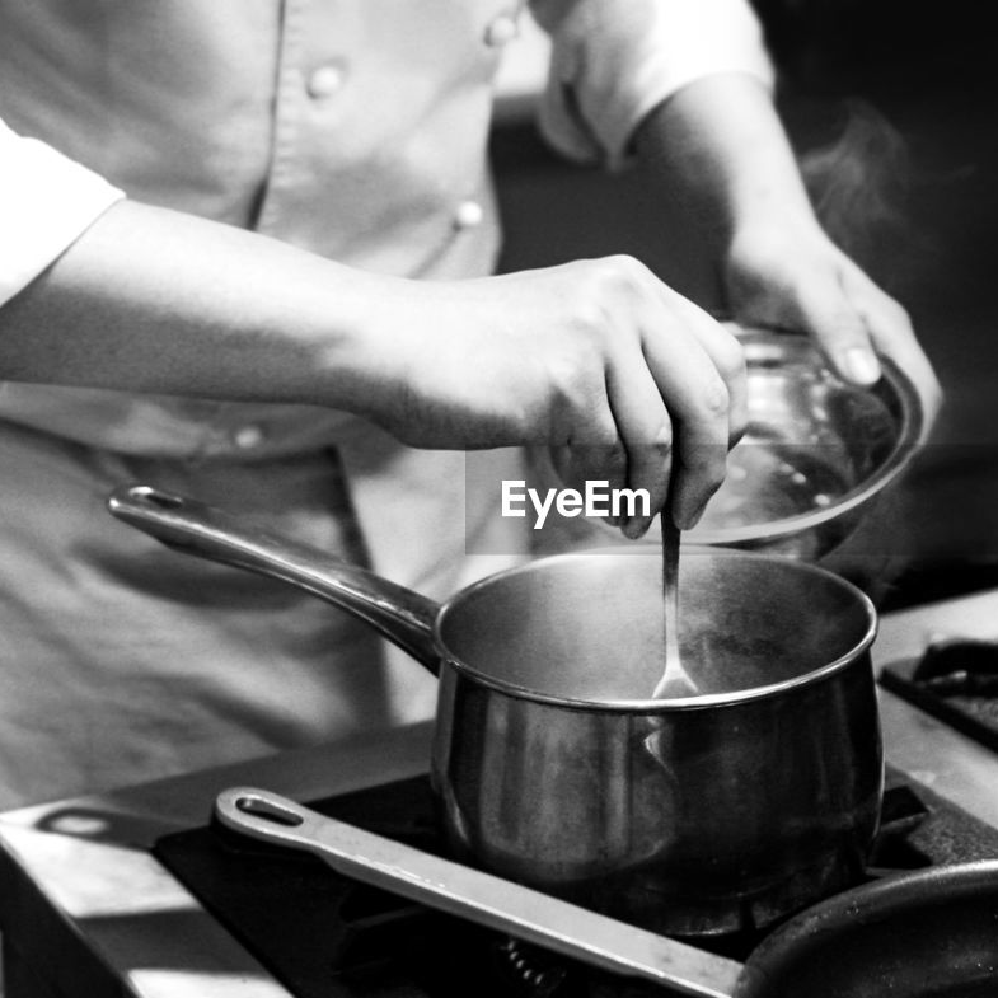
**Question:** length the saucepan located at 604,732 please
**Answer:** Estimated 32.0 cm.

**Question:** What's the distance to the saucepan located at 604,732 from the camera position?
**Answer:** 104.4 cm or so.

